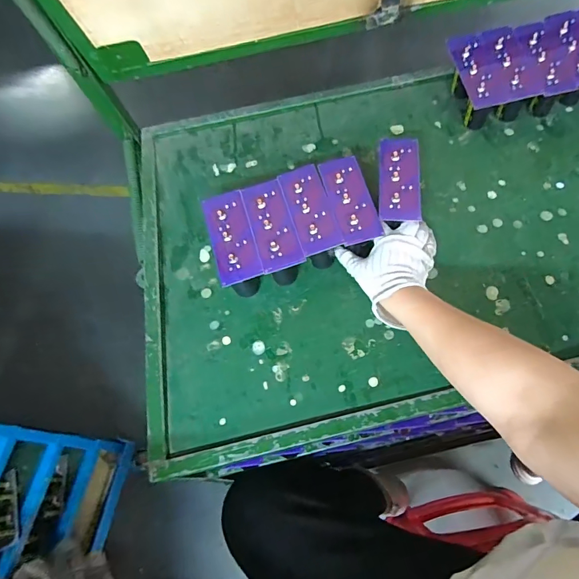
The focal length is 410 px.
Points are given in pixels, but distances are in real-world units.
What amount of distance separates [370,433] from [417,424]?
6.8 centimetres

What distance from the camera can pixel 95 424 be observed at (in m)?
1.47

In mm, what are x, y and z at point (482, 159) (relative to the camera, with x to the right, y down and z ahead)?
(297, -198, 590)

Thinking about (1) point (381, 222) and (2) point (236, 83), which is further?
(2) point (236, 83)

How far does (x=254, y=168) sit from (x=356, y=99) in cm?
20.6

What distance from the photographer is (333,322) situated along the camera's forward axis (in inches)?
20.50

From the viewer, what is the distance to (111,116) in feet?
2.27

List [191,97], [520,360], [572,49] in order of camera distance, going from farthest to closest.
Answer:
[191,97] → [572,49] → [520,360]

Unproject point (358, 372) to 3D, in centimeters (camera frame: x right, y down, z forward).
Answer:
(8.7, 10.2, 48.6)

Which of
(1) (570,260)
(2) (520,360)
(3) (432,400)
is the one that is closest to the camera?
(2) (520,360)

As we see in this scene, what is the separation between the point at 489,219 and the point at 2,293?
1.47 metres

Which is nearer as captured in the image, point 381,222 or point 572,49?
point 381,222

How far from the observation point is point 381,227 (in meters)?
0.51

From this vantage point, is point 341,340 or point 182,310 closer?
point 341,340

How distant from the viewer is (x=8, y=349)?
1.41 m

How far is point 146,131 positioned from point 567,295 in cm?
68.5

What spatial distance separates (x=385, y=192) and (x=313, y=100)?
26.2 centimetres

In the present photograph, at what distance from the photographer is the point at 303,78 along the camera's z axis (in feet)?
5.26

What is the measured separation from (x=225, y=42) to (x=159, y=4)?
9.6 centimetres

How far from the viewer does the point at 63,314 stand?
150.0 cm

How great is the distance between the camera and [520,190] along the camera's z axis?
55.1 cm

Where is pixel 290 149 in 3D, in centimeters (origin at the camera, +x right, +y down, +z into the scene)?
(0.9, -22.2, 66.3)

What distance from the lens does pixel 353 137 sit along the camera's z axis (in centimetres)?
65.2
